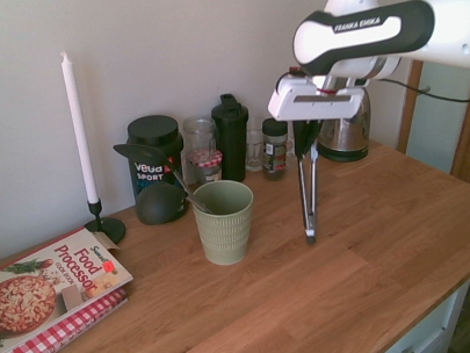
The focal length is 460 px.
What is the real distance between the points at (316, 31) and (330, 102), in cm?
23.4
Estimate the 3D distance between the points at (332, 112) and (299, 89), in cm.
10.5
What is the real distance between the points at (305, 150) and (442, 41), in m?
0.436
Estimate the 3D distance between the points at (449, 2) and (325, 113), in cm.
38.5
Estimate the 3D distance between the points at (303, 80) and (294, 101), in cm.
4.1
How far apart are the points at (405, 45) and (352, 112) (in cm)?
37.0
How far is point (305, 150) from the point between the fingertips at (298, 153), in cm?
2.0
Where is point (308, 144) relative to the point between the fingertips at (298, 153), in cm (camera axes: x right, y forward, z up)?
1.6, -2.1, 1.9
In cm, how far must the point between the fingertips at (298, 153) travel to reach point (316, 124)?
7.7
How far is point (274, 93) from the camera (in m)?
0.836
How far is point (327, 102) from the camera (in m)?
0.873
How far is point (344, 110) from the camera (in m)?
0.904
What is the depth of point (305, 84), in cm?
82.2
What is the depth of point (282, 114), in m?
0.840
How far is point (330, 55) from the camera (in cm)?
65.3
